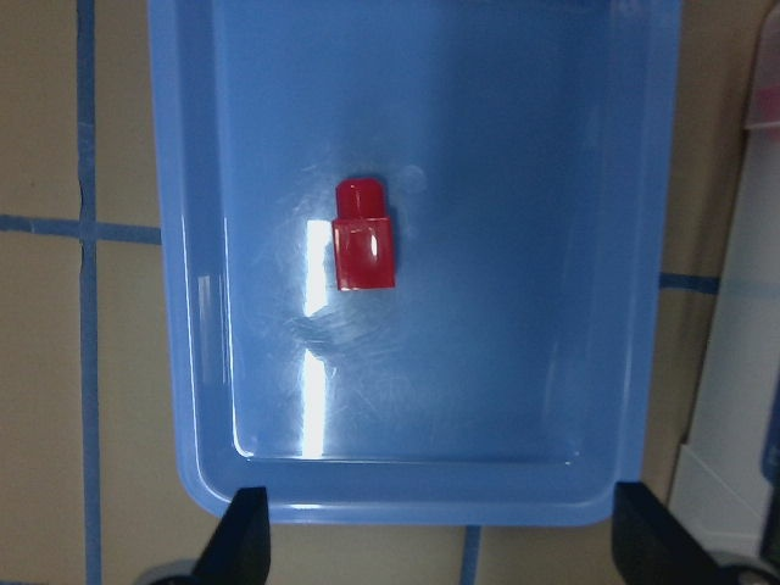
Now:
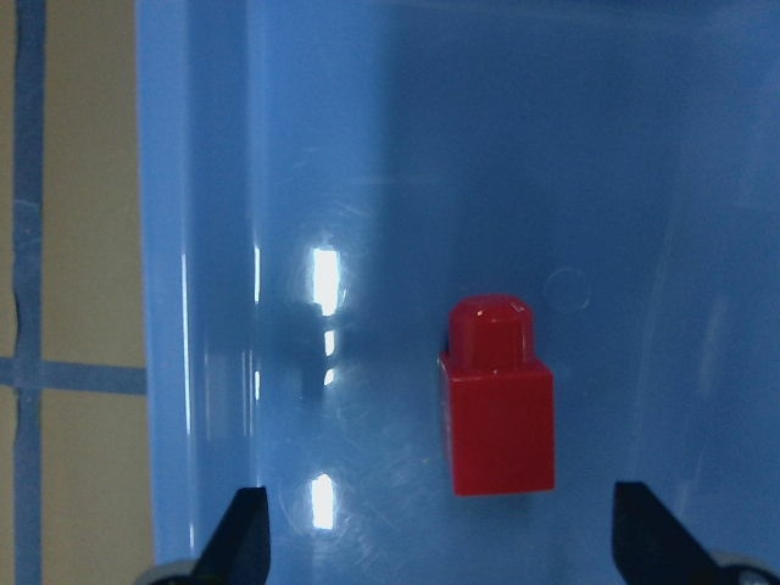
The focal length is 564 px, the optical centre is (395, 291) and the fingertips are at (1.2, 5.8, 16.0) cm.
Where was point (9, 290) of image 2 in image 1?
[76, 178]
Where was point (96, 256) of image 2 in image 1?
[127, 158]
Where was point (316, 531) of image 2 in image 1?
[262, 315]
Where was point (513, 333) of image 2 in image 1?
[370, 197]
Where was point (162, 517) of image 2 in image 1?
[172, 305]
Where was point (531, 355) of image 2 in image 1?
[383, 211]
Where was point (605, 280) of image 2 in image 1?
[433, 175]
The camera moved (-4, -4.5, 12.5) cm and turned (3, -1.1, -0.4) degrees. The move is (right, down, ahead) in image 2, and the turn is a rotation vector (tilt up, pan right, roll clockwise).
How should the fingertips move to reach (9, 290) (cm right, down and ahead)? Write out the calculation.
Same point in image 1: (76, 178)
Lens distortion: small
With the camera's turn undone = (76, 178) rotated by (-3, 1.1, 0.4) degrees = (94, 207)
Disparity in x = 94 - 9 = 85 px
Pixels from centre = 94 - 395 = -301 px
Depth = (focal length * move right - pixels from centre * move ahead) / disparity = (564 * (-4) - (-301) * 12.5) / 85 = (-2256 - (-3762.5)) / 85 = 1506.5 / 85 = 17.7 cm
Right of the camera = (x - centre x) * depth / focal length = (9 - 395) * 17.7 / 564 = -12.1 cm
Down from the camera = (y - centre y) * depth / focal length = (290 - 291) * 17.7 / 564 = 0.0 cm
Offset = (right, down, depth) - fingertips = (-12.1, 0.0, 17.7) - (1.2, 5.8, 16.0) = (-13.3, -5.8, 1.7) cm
If I closed now, would that point be between the fingertips? no
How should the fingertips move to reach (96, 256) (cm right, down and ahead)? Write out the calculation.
Same point in image 1: (127, 158)
Lens distortion: small
With the camera's turn undone = (127, 158) rotated by (-3, 1.1, 0.4) degrees = (144, 188)
Disparity in y = 188 - 256 = -68 px
Pixels from centre = 188 - 291 = -103 px
Depth = (focal length * move down - pixels from centre * move ahead) / disparity = (564 * (-4.5) - (-103) * 12.5) / (-68) = (-2538 - (-1287.5)) / (-68) = -1250.5 / (-68) = 18.4 cm
Right of the camera = (x - centre x) * depth / focal length = (96 - 395) * 18.4 / 564 = -9.8 cm
Down from the camera = (y - centre y) * depth / focal length = (256 - 291) * 18.4 / 564 = -1.1 cm
Offset = (right, down, depth) - fingertips = (-9.8, -1.1, 18.4) - (1.2, 5.8, 16.0) = (-11.0, -6.9, 2.4) cm
If I closed now, would that point be between the fingertips? no
